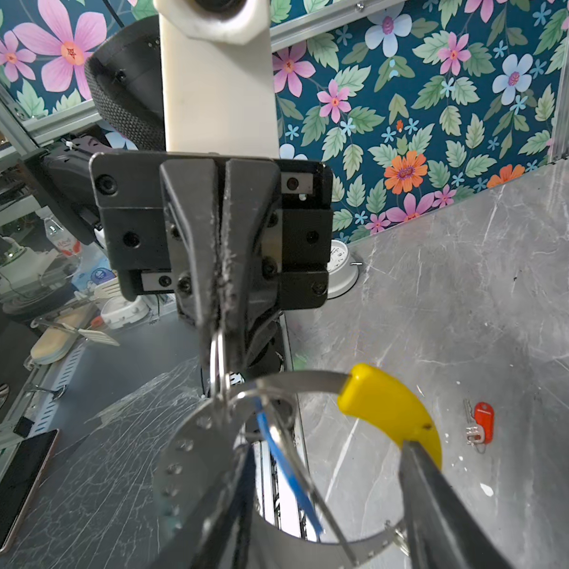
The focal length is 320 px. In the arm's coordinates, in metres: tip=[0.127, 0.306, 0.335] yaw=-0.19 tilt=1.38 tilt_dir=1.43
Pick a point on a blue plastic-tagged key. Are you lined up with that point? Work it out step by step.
Blue plastic-tagged key: pixel (288, 471)
Where the gripper would land if it went straight down: below the picture
Gap right in the picture ~ -0.004 m
Gap up in the picture ~ -0.010 m (measured in the arm's xy plane; from this camera angle, the point appears above the landing spot)
Picture right, in the arm's axes = (cos(yaw), sin(yaw)) = (cos(-0.19), sin(-0.19)) = (0.982, -0.189)
Picture up, in the arm's axes = (-sin(yaw), cos(yaw)) = (0.189, 0.982)
Move = gap right * picture right + gap up * picture up = -0.004 * (0.982, -0.189) + (-0.010) * (0.189, 0.982) = (-0.006, -0.009) m
Goal = tip + move = (0.127, 0.306) + (-0.006, -0.009) = (0.121, 0.297) m
Distance to move = sqrt((-0.006)**2 + (-0.009)**2) = 0.011 m
Lined up (within 0.02 m)? 0.011 < 0.02, so yes
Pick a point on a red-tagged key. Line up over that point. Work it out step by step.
Red-tagged key: pixel (483, 422)
Where the gripper would land if it went straight down: below the picture
Gap right in the picture ~ 0.113 m
Gap up in the picture ~ 0.155 m
Picture right, in the arm's axes = (cos(yaw), sin(yaw)) = (cos(-0.19), sin(-0.19)) = (0.982, -0.189)
Picture up, in the arm's axes = (-sin(yaw), cos(yaw)) = (0.189, 0.982)
Move = gap right * picture right + gap up * picture up = 0.113 * (0.982, -0.189) + 0.155 * (0.189, 0.982) = (0.140, 0.131) m
Goal = tip + move = (0.127, 0.306) + (0.140, 0.131) = (0.267, 0.437) m
Distance to move = sqrt(0.140**2 + 0.131**2) = 0.192 m
Already lined up (within 0.02 m)? 0.192 >= 0.02, so no
